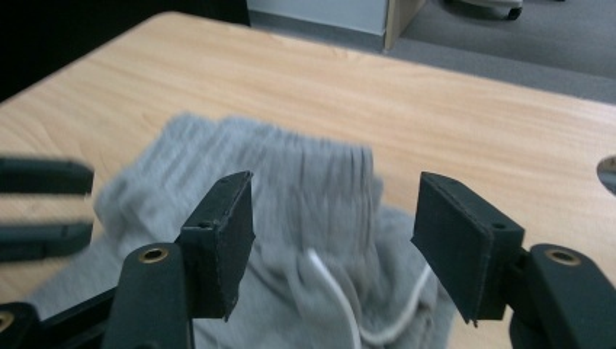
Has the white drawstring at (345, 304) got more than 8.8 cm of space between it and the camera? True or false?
True.

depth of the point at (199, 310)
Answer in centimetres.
7.1 cm.

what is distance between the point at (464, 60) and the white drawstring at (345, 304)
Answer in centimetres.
147.9 cm.

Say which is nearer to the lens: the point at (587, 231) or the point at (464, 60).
The point at (587, 231).

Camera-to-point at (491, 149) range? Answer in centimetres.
24.4 cm.

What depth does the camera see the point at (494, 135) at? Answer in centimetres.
25.2 cm.

